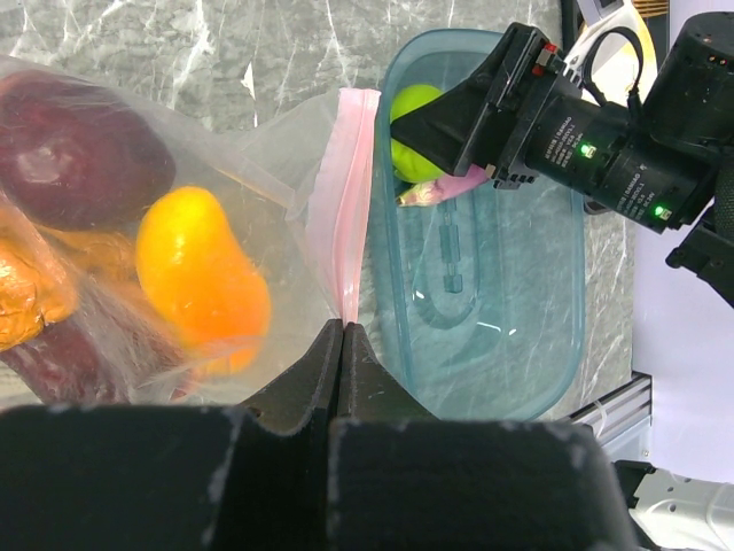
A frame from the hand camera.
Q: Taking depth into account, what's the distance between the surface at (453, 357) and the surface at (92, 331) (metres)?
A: 0.359
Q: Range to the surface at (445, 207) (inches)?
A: 18.5
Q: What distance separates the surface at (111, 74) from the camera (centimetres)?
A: 29.7
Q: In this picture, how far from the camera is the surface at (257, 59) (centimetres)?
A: 34.9
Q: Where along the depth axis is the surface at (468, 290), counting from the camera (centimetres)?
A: 50.0
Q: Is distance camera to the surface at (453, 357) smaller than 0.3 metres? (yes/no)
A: no
